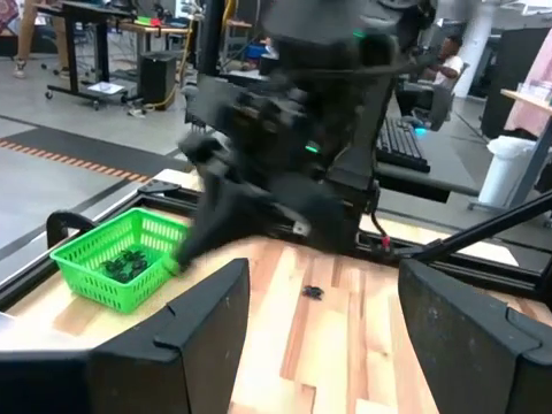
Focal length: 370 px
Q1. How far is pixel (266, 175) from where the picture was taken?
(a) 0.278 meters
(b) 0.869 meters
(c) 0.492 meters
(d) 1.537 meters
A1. a

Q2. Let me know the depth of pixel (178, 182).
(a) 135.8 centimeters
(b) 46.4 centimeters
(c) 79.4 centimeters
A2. c

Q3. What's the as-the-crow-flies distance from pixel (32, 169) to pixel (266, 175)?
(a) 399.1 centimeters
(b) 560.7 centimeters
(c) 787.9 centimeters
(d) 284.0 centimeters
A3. d

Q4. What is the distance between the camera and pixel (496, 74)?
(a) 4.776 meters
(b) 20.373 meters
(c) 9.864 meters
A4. a

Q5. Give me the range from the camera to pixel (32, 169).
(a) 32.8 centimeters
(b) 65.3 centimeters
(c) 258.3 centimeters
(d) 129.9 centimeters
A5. c

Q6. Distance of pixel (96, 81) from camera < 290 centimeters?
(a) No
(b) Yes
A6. a

